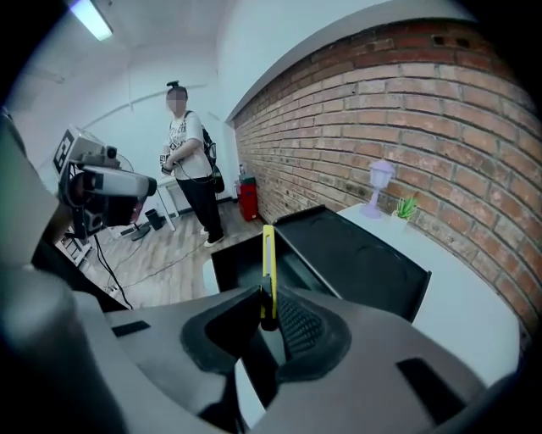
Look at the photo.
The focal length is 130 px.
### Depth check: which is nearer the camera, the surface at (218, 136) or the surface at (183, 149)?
surface at (183, 149)

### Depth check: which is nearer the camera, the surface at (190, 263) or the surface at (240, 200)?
surface at (190, 263)

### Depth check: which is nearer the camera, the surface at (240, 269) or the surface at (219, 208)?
surface at (240, 269)

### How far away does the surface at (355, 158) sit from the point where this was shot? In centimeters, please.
43.0

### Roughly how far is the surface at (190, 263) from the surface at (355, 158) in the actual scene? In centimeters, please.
152.1

